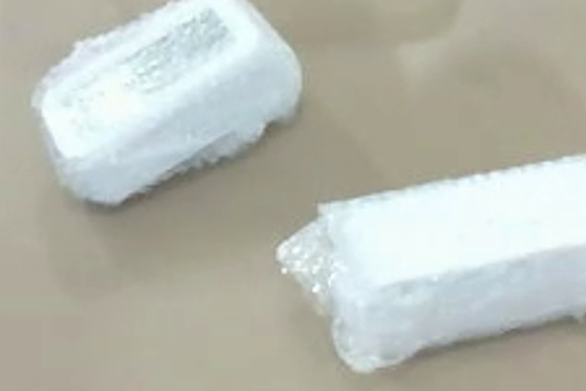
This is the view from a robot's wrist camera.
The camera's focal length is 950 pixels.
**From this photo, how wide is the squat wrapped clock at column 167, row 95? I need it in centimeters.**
I'd estimate 10.1 cm.

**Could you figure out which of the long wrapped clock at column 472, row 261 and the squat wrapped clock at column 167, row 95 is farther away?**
The squat wrapped clock sits farther back.

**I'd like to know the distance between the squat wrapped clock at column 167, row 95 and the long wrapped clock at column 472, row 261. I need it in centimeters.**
It comes to 20.5 cm.

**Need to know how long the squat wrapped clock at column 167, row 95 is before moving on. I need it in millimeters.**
Best guess, 151 mm.

